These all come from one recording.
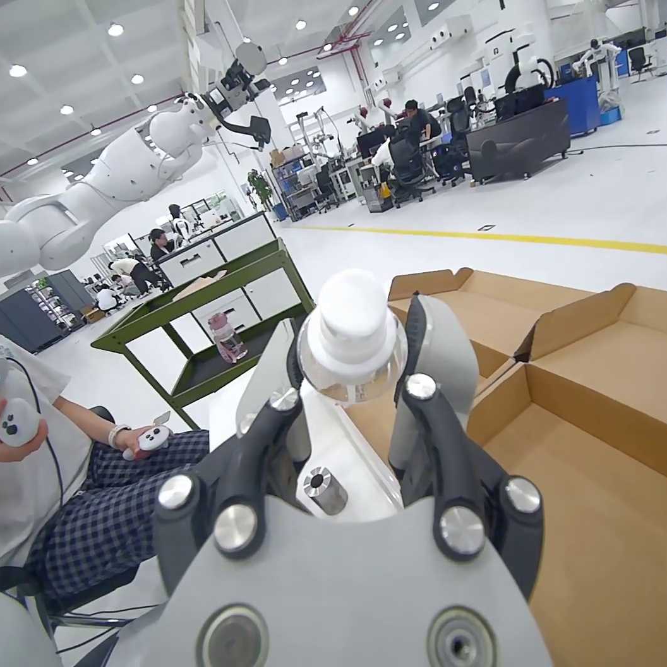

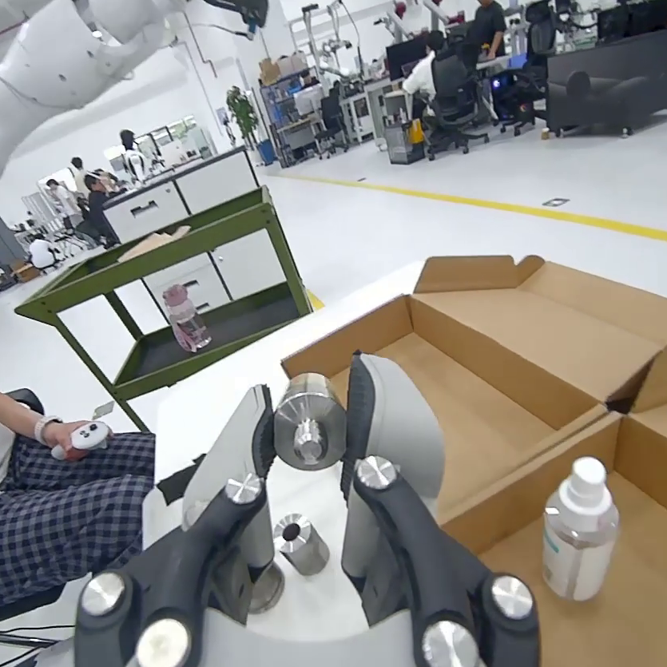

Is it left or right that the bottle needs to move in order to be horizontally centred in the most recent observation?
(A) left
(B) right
(A) left

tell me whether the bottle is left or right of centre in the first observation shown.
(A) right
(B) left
(B) left

